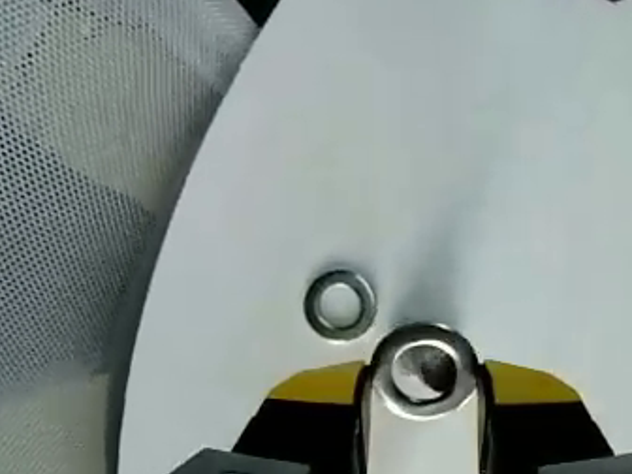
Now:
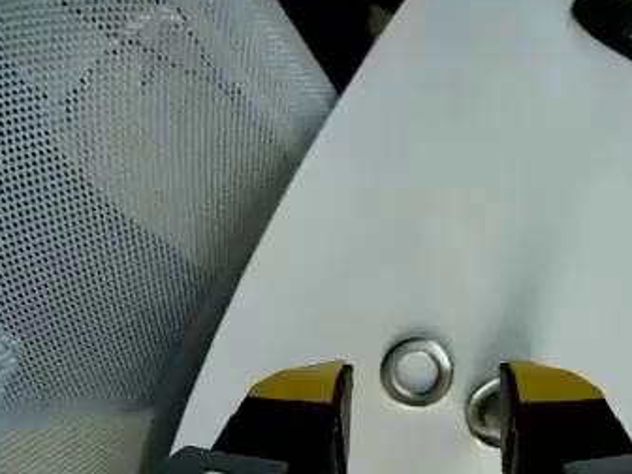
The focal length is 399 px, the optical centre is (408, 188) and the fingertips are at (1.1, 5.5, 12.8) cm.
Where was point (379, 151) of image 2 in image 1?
[298, 83]
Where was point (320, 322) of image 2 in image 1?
[245, 259]
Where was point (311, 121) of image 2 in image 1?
[231, 58]
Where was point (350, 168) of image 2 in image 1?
[270, 102]
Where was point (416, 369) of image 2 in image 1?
[340, 302]
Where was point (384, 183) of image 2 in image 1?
[304, 115]
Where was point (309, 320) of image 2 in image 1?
[234, 258]
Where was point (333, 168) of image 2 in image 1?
[255, 104]
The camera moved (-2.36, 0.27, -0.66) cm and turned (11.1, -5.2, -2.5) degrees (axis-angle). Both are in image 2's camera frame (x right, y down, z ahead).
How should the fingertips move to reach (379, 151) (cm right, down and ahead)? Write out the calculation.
In image 1: (298, 83)
Lens distortion: too large to triangulate
Depth by eye ≈ 24.1 cm
Right of the camera = (x - centre x) * depth / focal length = (379 - 408) * 24.1 / 399 = -1.8 cm
Down from the camera = (y - centre y) * depth / focal length = (151 - 188) * 24.1 / 399 = -2.2 cm
Offset = (right, down, depth) - fingertips = (-1.8, -2.2, 24.1) - (1.1, 5.5, 12.8) = (-2.9, -7.7, 11.3) cm
Between the fingers? no
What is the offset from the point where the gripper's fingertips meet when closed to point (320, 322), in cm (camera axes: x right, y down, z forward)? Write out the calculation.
In image 1: (245, 259)
Lens distortion: too large to triangulate
Depth by eye ≈ 19.5 cm
Right of the camera ≈ -4.5 cm
Down from the camera ≈ 7.0 cm
Offset = (right, down, depth) - fingertips = (-4.5, 7.0, 19.5) - (1.1, 5.5, 12.8) = (-5.6, 1.5, 6.7) cm
Between the fingers? no
